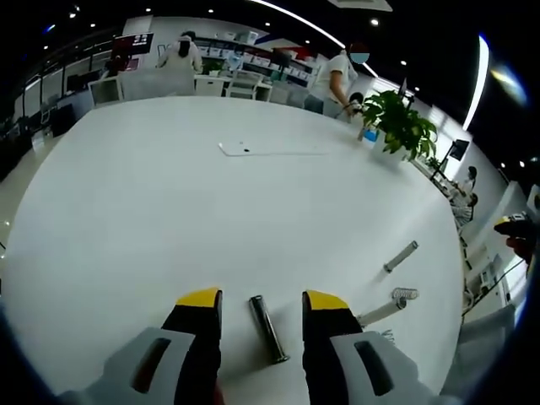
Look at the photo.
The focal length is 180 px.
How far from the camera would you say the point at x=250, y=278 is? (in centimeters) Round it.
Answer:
The point at x=250, y=278 sits about 15 cm away.
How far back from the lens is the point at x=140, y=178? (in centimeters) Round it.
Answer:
The point at x=140, y=178 sits about 20 cm away.
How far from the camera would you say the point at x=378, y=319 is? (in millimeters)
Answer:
That's 114 mm.
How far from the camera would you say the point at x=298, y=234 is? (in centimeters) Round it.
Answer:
The depth is 21 cm.
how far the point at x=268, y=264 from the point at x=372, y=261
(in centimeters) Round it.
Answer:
I get 15 cm.
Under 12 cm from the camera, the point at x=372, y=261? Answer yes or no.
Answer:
No.
